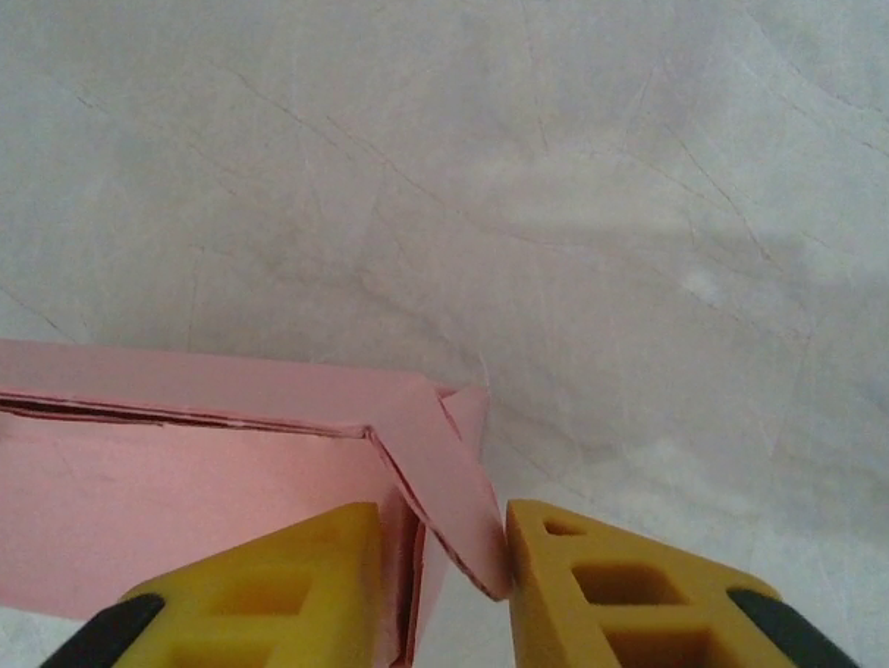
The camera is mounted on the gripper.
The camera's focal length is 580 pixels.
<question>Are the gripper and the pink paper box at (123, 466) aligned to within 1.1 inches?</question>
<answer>No.</answer>
